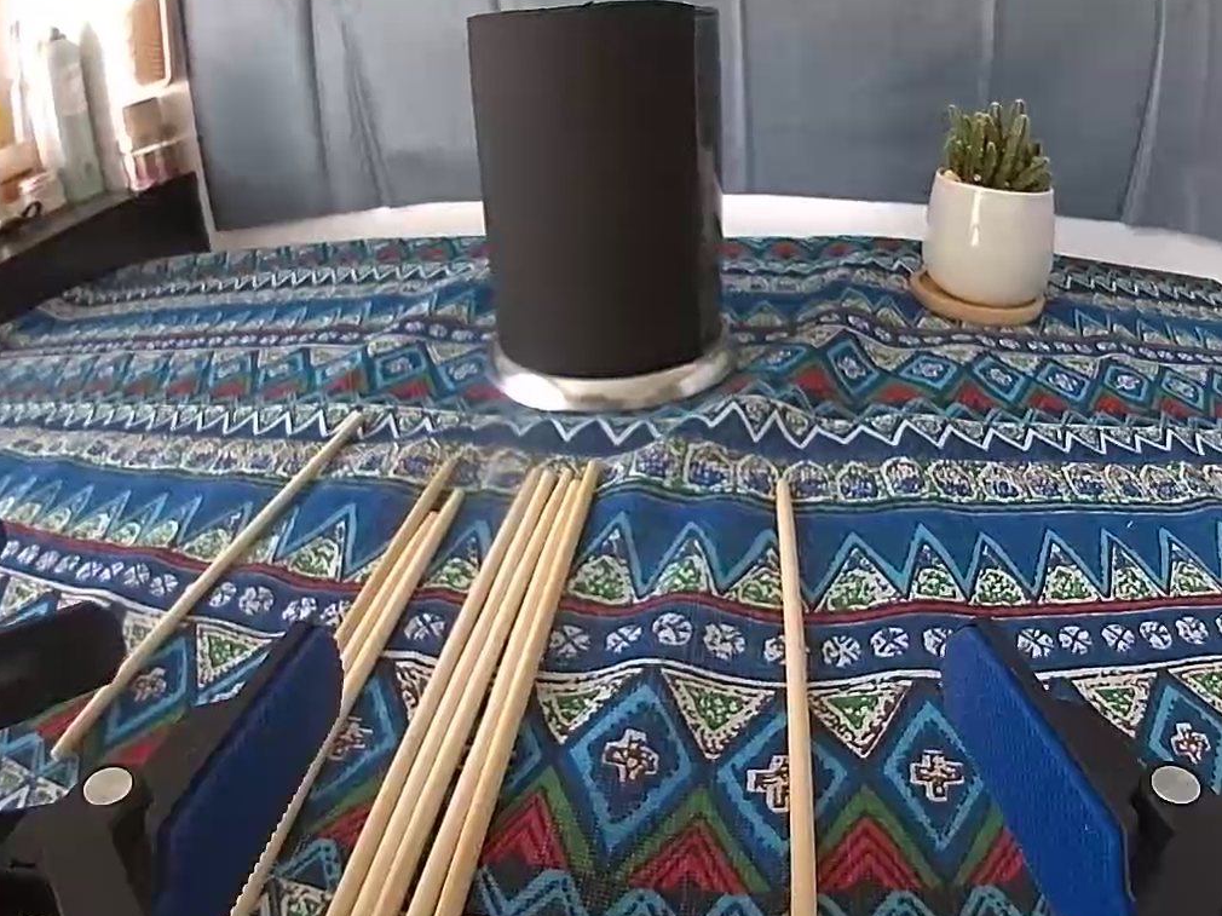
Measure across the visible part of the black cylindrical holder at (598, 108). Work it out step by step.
Physical span ≈ 9.8 cm
Opposite edges: (486, 212), (720, 200)
Span in pixels = √((720 - 486)² + (212 - 200)²) = 234 px
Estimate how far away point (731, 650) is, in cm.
19.1
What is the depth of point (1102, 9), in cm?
45.1
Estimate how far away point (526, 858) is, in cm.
13.9
